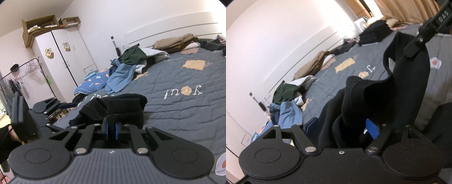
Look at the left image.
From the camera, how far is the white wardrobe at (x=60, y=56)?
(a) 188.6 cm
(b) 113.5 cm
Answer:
(a)
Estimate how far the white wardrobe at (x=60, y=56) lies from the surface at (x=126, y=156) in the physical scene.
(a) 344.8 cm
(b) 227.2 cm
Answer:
(b)
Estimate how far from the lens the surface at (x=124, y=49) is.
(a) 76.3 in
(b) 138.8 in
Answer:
(a)
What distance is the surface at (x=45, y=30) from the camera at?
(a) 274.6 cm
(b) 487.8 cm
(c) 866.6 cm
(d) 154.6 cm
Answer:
(d)
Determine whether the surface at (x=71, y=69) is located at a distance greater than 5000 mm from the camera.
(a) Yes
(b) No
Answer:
(b)
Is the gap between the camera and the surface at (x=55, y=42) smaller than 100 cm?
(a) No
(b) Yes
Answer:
(a)
